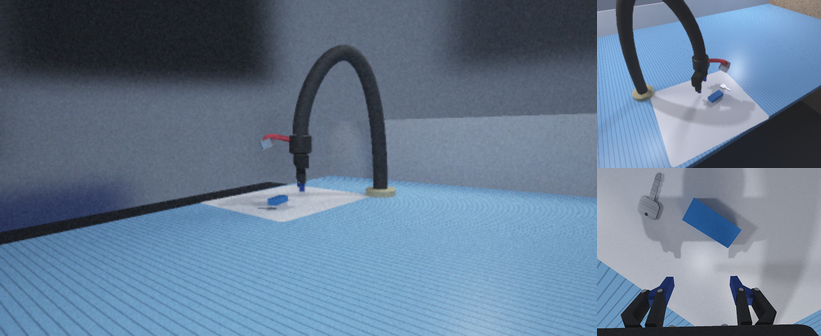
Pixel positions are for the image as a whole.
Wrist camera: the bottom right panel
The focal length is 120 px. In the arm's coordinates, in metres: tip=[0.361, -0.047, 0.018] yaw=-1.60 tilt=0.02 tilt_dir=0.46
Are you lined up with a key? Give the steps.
Key: pixel (650, 201)
Where the gripper would land: (703, 265)
Gap right in the picture ≈ -0.062 m
Gap up in the picture ≈ 0.089 m
Picture right, in the arm's axes = (cos(yaw), sin(yaw)) = (cos(-1.60), sin(-1.60)) = (-0.029, -1.000)
Picture up, in the arm's axes = (-sin(yaw), cos(yaw)) = (1.000, -0.029)
Move = gap right × picture right + gap up × picture up = -0.062 × (-0.029, -1.000) + 0.089 × (1.000, -0.029) = (0.091, 0.059) m
New position = tip + move = (0.361, -0.047) + (0.091, 0.059) = (0.452, 0.012) m
Distance to move = √(0.091² + 0.059²) = 0.108 m
Lined up (within 0.02 m)? 0.108 ≥ 0.02, so no
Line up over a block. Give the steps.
Block: pixel (711, 223)
Where the gripper would land: (703, 265)
Gap right in the picture ≈ 0.012 m
Gap up in the picture ≈ 0.065 m
Picture right, in the arm's axes = (cos(yaw), sin(yaw)) = (cos(-1.60), sin(-1.60)) = (-0.029, -1.000)
Picture up, in the arm's axes = (-sin(yaw), cos(yaw)) = (1.000, -0.029)
Move = gap right × picture right + gap up × picture up = 0.012 × (-0.029, -1.000) + 0.065 × (1.000, -0.029) = (0.065, -0.014) m
New position = tip + move = (0.361, -0.047) + (0.065, -0.014) = (0.426, -0.061) m
Distance to move = √(0.065² + (-0.014)²) = 0.066 m
Lined up to begin with (within 0.02 m)? 0.066 ≥ 0.02, so no
